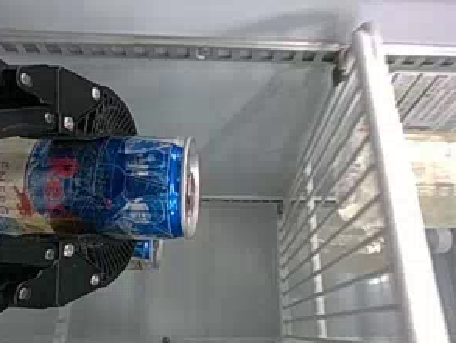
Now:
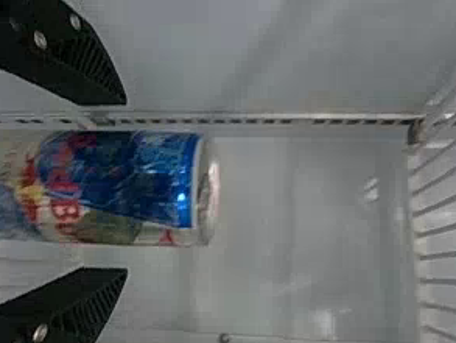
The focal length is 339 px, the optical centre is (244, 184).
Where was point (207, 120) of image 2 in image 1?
hidden
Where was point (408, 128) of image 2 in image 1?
[278, 205]
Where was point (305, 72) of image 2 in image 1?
[212, 179]
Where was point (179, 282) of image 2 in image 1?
[137, 304]
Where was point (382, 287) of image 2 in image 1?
[264, 301]
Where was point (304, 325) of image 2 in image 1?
[217, 327]
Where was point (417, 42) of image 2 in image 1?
[263, 170]
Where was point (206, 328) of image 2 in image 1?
[154, 333]
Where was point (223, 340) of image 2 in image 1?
[165, 341]
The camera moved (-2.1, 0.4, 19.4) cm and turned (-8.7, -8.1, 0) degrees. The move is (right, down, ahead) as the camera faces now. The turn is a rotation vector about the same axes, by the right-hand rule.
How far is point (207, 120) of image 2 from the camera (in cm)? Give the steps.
Same point in image 1: hidden, so can't triangulate
Depth by eye: about 29.5 cm
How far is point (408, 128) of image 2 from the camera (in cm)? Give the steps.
Same point in image 1: (278, 205)
Lens distortion: small
With the camera's turn undone = (278, 205) rotated by (8.7, 8.1, 0) degrees = (328, 153)
Disparity in x = 328 - 408 = -80 px
Pixels from centre = 328 - 244 = 84 px
Depth = (focal length * move right - pixels from centre * move ahead) / disparity = (339 * (-2.1) - 84 * 19.4) / (-80) = (-711.9 - 1629.6) / (-80) = -2341.5 / (-80) = 29.3 cm
